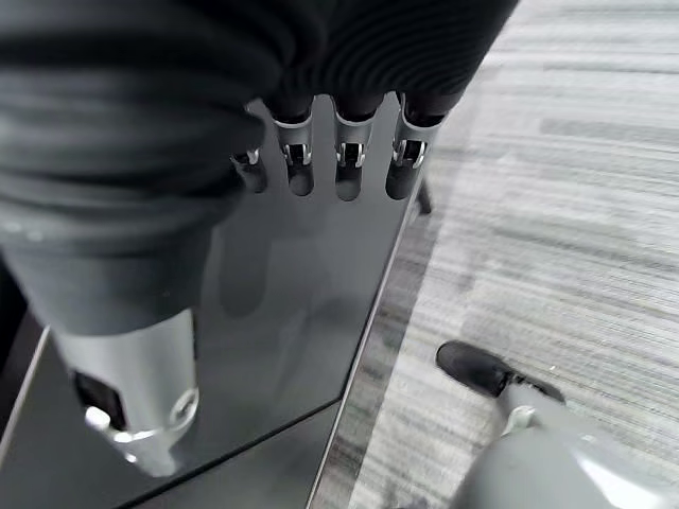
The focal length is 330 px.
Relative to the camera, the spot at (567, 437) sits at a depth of 7.2 in.
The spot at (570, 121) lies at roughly 22.6 in from the camera.
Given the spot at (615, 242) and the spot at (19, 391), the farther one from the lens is the spot at (615, 242).
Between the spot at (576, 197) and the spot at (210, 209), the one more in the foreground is the spot at (210, 209).
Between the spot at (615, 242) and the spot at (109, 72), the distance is 26.1 in.
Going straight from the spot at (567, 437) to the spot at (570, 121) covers 23.5 in.
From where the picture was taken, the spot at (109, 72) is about 1.7 in away.
